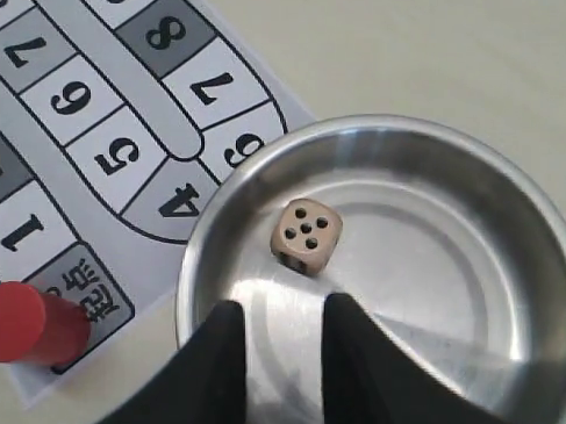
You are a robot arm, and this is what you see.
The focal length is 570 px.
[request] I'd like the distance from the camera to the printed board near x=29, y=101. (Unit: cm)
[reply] 34.2
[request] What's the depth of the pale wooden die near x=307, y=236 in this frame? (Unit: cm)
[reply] 27.2
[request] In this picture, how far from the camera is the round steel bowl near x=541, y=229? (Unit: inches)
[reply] 10.4
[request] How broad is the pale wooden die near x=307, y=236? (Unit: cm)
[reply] 2.9
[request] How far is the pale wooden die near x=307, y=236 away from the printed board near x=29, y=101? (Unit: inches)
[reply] 7.5
